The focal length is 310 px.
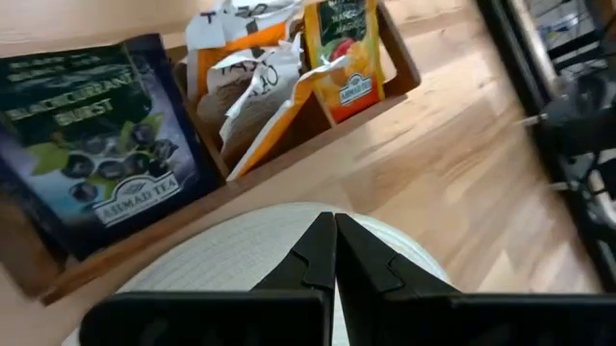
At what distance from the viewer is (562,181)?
0.469 m

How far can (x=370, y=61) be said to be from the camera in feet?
0.711

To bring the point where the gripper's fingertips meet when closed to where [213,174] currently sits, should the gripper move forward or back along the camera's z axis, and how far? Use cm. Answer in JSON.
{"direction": "forward", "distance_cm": 3.5}

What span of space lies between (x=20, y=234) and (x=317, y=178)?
0.558 feet

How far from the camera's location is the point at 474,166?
1.202 ft

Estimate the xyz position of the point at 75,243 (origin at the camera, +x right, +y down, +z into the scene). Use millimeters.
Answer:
(-85, 24, 111)

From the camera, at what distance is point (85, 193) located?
0.110m

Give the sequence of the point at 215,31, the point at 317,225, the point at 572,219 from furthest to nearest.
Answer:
the point at 572,219, the point at 215,31, the point at 317,225

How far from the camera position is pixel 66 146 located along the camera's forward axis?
0.101 meters

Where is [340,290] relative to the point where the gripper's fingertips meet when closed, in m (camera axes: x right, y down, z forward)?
(-0.001, 0.014, -0.020)

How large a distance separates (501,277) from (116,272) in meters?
0.372

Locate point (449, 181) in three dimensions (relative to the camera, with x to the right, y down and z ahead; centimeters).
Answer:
(14.8, 0.5, 33.2)

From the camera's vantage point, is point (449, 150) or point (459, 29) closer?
point (449, 150)

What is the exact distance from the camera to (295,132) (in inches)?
7.27

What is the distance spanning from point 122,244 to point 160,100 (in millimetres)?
57

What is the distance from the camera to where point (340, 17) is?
0.193 metres

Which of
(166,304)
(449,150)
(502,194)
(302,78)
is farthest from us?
(502,194)

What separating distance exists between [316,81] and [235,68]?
0.205ft

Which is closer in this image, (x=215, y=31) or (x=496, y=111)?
(x=215, y=31)

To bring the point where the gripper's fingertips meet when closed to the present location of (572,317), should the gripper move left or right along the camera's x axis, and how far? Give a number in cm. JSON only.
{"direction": "right", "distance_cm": 1.9}

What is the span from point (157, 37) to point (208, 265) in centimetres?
12.3

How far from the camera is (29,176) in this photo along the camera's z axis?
98mm

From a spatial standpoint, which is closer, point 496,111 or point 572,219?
point 496,111

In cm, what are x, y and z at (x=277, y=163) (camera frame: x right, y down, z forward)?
(-1.8, -0.7, 16.7)

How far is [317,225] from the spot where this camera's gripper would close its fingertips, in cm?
2.0

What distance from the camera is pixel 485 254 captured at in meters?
0.339

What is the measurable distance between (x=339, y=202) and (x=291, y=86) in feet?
0.383
